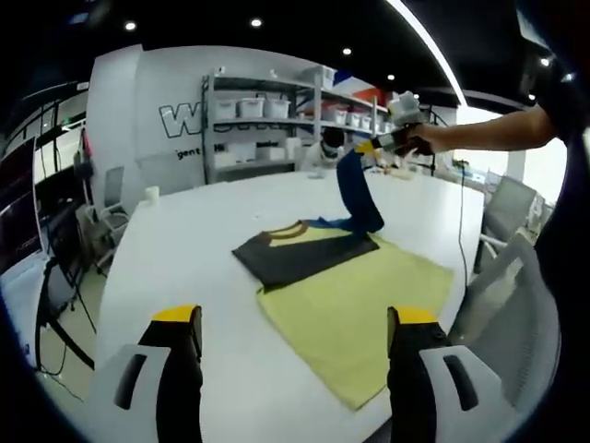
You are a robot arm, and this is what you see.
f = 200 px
**Along the optical axis, what's the offset from the surface at [230, 162] to the surface at [289, 124] (meters)?**
0.76 m.

**Range to the surface at [380, 116] (meters)?**
4.07 m.

**How far away from the viewer does the surface at [381, 299] sit (meters)?**
0.29 m.

